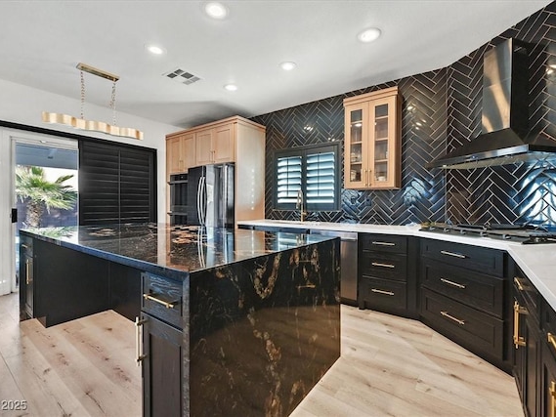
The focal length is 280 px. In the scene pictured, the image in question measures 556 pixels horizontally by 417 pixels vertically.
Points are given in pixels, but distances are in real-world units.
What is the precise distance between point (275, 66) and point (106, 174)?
311 centimetres

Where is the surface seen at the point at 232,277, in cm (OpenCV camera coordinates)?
(-18, 28, 112)

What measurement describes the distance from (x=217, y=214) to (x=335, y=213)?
1.70 metres

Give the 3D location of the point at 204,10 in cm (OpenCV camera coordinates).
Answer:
(-55, -151, 211)

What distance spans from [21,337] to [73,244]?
1558 mm

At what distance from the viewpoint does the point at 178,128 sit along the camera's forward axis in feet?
17.3

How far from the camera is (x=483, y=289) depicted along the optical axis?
1.93 meters

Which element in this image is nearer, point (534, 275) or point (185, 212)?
point (534, 275)

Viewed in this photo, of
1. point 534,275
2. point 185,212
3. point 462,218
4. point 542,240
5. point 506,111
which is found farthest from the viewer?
point 185,212

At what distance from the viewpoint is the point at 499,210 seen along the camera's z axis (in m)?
2.43

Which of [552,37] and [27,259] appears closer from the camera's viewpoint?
[552,37]

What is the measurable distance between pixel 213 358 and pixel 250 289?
0.30 meters

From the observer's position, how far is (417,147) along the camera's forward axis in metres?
3.13

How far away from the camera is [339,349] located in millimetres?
2003

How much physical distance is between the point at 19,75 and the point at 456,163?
4.76m

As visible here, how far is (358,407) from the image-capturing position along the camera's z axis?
1.52 metres

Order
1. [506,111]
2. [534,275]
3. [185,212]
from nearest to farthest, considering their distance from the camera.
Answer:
[534,275] < [506,111] < [185,212]

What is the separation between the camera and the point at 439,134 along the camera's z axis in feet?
9.83

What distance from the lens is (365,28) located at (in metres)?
2.28

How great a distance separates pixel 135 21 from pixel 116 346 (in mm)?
2603

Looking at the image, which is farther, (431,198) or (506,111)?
(431,198)

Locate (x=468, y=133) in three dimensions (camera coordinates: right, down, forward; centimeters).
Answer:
(192, -76, 273)

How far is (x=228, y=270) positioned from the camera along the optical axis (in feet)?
3.59
